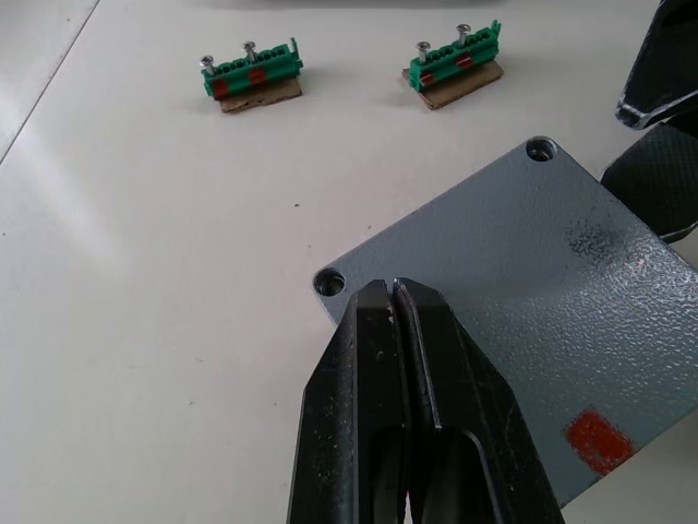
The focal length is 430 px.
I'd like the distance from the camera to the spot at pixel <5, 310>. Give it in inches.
approx. 7.1 inches
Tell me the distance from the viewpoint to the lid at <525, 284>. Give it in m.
approx. 0.105 meters
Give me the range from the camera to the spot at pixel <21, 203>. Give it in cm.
approx. 20.6 centimeters
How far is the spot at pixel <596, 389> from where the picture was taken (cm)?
approx. 9.3 centimeters
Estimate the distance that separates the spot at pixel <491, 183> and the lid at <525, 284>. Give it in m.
approx. 0.030 meters
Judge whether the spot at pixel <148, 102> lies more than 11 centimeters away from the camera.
yep
